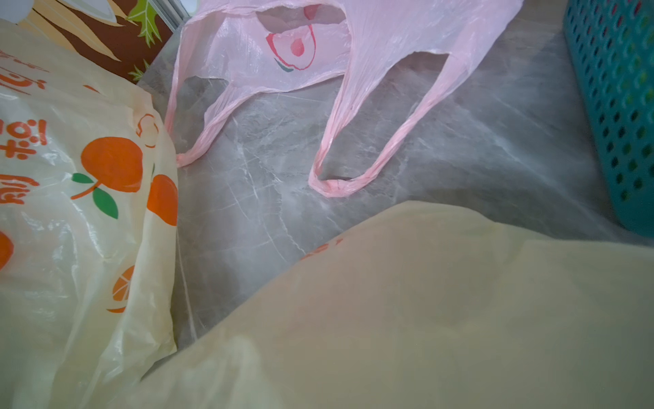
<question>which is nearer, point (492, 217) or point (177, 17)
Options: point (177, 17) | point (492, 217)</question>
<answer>point (492, 217)</answer>
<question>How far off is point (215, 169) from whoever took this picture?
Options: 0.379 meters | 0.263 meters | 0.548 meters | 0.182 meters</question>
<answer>0.263 meters</answer>
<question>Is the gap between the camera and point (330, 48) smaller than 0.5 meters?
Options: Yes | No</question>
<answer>Yes</answer>
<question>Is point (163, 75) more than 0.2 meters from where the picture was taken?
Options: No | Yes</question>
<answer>Yes</answer>
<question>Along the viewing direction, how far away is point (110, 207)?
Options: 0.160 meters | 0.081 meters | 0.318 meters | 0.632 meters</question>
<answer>0.160 meters</answer>
